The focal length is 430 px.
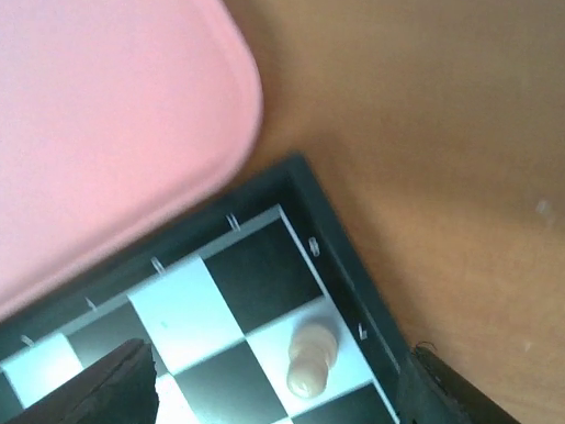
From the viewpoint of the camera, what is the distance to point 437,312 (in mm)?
152

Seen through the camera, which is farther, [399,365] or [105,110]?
[105,110]

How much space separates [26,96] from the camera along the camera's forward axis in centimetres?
17.0

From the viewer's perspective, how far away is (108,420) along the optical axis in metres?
0.069

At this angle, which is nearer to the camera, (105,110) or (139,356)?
(139,356)

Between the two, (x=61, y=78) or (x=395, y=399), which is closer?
(x=395, y=399)

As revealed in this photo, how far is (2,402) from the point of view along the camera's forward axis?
0.166 meters

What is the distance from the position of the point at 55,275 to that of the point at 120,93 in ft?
0.246

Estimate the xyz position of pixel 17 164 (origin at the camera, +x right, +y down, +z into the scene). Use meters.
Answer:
(-0.108, -0.019, 0.172)

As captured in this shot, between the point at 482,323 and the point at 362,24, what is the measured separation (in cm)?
11.1

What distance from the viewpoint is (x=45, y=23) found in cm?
16.6

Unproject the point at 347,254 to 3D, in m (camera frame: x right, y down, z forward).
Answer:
(0.021, 0.014, 0.140)

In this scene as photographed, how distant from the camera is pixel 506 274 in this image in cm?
14.7

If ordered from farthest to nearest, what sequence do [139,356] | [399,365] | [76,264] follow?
1. [76,264]
2. [399,365]
3. [139,356]

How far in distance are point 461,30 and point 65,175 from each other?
6.12 inches

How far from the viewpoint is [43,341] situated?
160 millimetres

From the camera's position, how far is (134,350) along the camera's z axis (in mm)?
83

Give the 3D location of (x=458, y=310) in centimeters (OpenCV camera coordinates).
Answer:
(6.1, 3.4, 15.0)

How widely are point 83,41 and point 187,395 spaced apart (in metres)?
0.139

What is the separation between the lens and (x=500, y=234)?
146mm

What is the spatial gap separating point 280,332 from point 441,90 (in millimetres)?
98

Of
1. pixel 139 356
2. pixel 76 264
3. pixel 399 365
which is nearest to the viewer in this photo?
pixel 139 356

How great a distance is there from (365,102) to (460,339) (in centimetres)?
9.0
